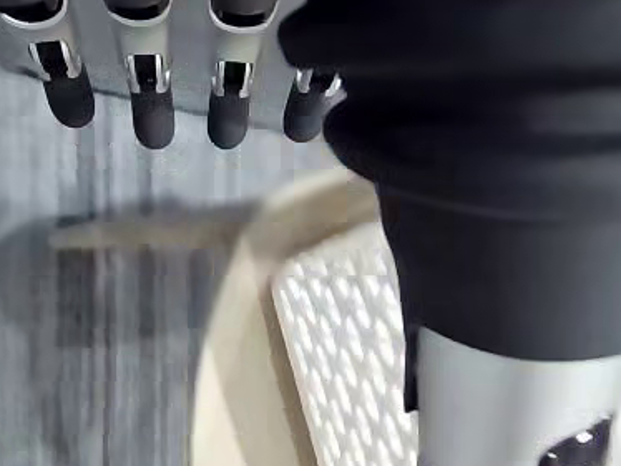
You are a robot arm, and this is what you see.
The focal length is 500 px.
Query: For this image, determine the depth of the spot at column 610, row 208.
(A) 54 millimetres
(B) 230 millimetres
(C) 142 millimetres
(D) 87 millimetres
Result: (A)
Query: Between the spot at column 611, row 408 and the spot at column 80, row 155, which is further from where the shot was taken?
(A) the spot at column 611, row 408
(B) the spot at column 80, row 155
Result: (B)
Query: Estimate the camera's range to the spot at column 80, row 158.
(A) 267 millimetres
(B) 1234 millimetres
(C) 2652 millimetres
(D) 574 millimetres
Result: (D)
